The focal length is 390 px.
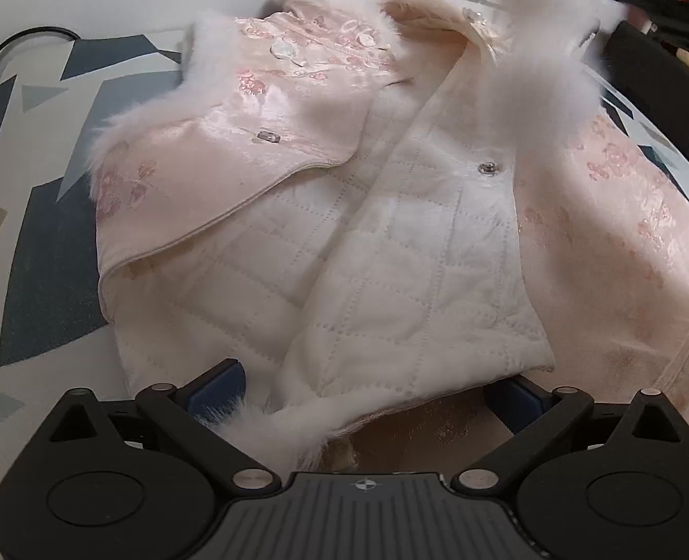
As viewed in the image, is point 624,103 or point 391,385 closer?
point 391,385

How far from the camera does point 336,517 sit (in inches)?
2.05

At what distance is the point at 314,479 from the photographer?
0.202 ft

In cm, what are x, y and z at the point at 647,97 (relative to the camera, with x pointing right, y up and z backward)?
(56.9, 35.0, -50.7)

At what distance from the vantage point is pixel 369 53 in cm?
30.6

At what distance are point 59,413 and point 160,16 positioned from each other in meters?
0.447

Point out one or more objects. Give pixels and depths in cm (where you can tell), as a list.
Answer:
- pink jacket (311, 182)
- black cable (47, 29)
- table (47, 264): 17.3 cm
- snap button (267, 136)

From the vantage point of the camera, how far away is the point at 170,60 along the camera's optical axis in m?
0.299

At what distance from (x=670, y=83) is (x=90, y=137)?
864 mm

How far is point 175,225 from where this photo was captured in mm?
158

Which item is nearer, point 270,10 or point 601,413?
point 601,413

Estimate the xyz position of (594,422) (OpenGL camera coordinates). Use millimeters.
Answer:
(62, -36, -78)

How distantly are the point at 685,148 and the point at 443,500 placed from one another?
2.655ft

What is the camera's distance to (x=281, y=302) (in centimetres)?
15.9

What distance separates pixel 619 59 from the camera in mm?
516

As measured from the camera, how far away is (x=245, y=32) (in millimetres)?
278

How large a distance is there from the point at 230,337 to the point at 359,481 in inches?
4.02

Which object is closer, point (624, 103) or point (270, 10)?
point (270, 10)
